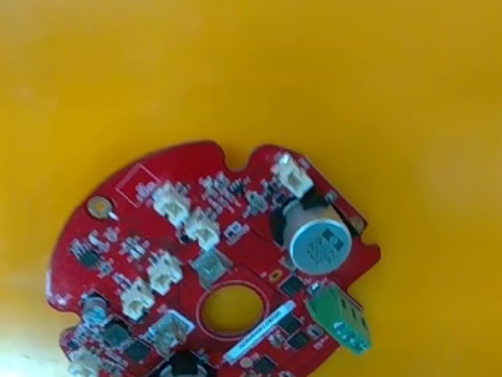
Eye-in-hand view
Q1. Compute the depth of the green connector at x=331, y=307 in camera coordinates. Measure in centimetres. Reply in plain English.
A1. From the lens, the green connector at x=331, y=307 is about 16.2 centimetres away.

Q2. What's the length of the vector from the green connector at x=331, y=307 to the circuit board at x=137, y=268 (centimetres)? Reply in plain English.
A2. The 3D distance between the green connector at x=331, y=307 and the circuit board at x=137, y=268 comes to 5.5 centimetres.

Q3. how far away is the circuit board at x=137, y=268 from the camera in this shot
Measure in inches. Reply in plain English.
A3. The circuit board at x=137, y=268 sits 6.4 inches from the camera.

